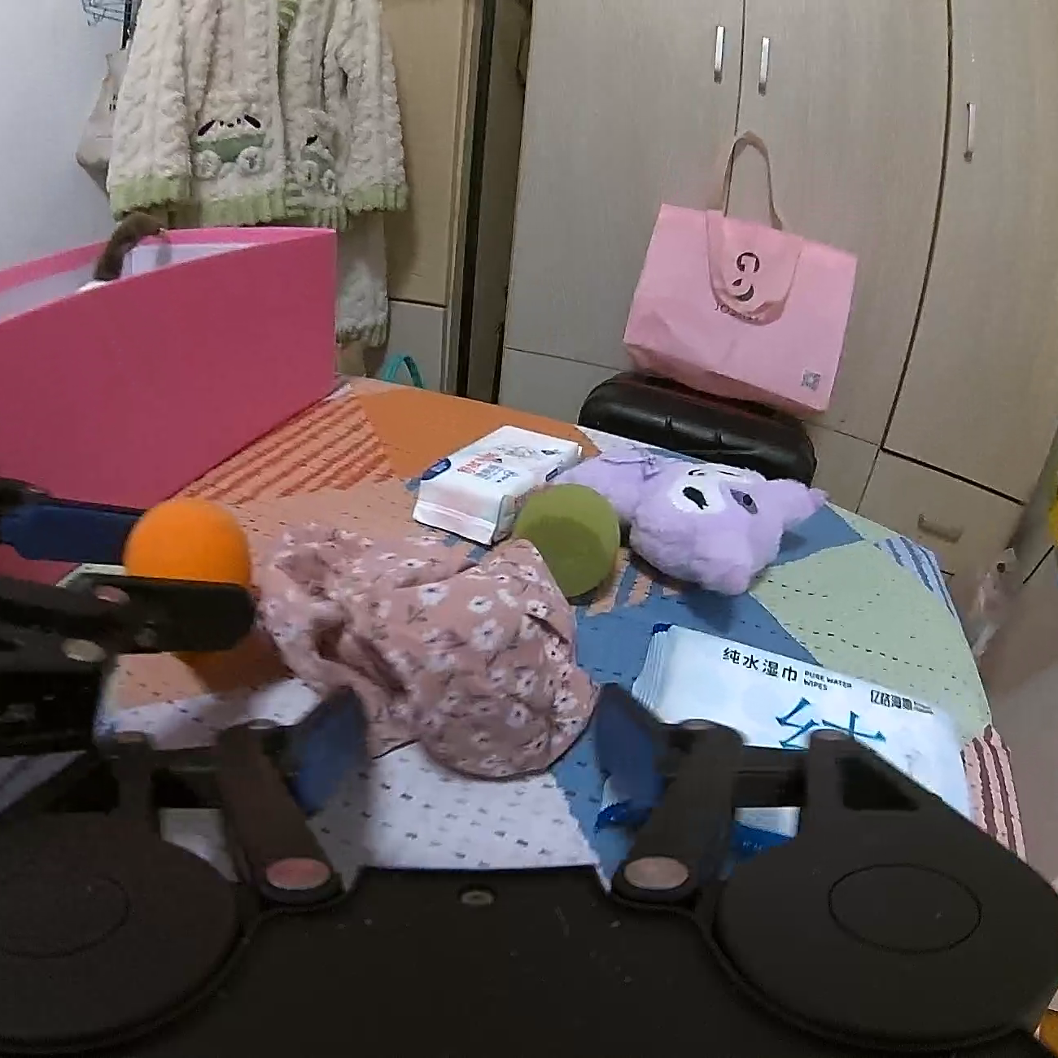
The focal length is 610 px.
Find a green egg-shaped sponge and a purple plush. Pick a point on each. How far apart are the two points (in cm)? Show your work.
Green egg-shaped sponge: at (570, 523), depth ≈ 21.7 cm
Purple plush: at (706, 523), depth ≈ 21.4 cm
Offset in the image plane ≈ 5.2 cm
Depth offset = 21.7 - 21.4 = 0.3 cm
Total distance = √(offset in the image plane² + depth offset²) = √(5.2² + 0.3²) = 5.2 cm
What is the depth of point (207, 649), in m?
0.137
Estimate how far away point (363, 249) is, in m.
1.092
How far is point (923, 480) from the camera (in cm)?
84.4
